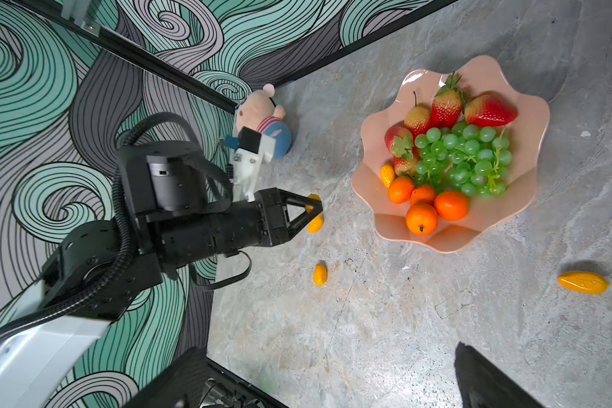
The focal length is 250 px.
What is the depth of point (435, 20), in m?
0.441
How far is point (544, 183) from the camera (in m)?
0.320
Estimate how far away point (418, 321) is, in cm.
39.0
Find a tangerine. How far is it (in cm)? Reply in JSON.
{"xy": [401, 188], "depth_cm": 37.6}
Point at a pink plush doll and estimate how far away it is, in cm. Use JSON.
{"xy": [261, 116], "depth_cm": 60.4}
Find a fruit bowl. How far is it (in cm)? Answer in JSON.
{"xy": [481, 75], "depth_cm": 33.0}
